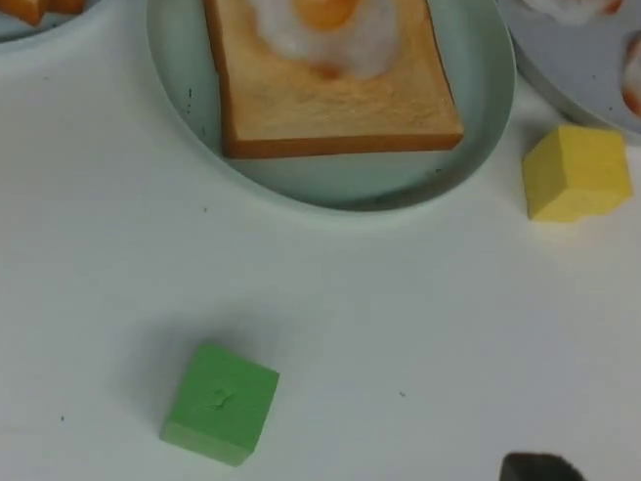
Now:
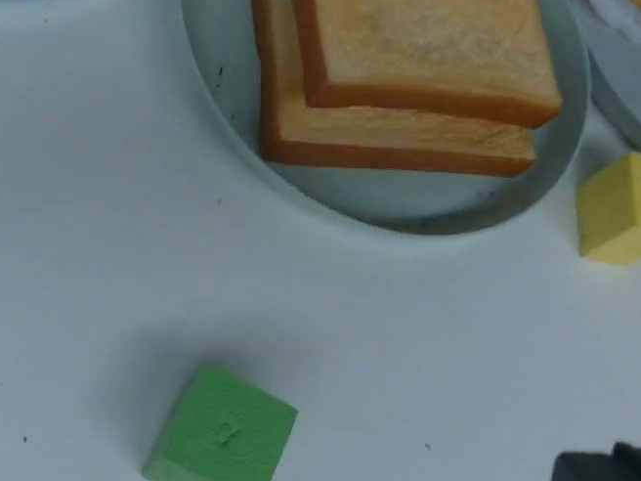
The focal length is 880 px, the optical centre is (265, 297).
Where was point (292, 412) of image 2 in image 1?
[275, 375]
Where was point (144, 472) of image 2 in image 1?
[160, 436]
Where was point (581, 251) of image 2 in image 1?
[529, 214]
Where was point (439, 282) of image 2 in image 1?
[399, 253]
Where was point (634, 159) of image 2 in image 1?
[562, 131]
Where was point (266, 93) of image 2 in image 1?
[231, 107]
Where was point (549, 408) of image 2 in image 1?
[506, 352]
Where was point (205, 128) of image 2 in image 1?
[182, 142]
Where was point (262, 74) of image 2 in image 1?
[226, 91]
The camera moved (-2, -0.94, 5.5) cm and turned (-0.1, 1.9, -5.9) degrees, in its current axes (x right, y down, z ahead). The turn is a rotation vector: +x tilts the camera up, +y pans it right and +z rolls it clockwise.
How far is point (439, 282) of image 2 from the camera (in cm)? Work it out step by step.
Same point in image 1: (399, 253)
Lens distortion: small
Corrected for the turn = (399, 253) rotated by (0.1, -1.9, 5.9) degrees = (373, 264)
Parallax in x = 373 - 439 = -66 px
Pixels from centre = 373 - 265 = 108 px
Depth = (focal length × move right - pixels from centre × move ahead) / parallax = (880 × (-2) - 108 × 5.5) / (-66) = (-1760 - 594) / (-66) = -2354 / (-66) = 35.7 cm
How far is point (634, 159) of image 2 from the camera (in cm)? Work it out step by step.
Same point in image 1: (562, 131)
Lens distortion: small
Corrected for the turn = (562, 131) rotated by (0.1, -1.9, 5.9) degrees = (545, 161)
Parallax in x = 545 - 634 = -89 px
Pixels from centre = 545 - 265 = 280 px
Depth = (focal length × move right - pixels from centre × move ahead) / parallax = (880 × (-2) - 280 × 5.5) / (-89) = (-1760 - 1540) / (-89) = -3300 / (-89) = 37.1 cm
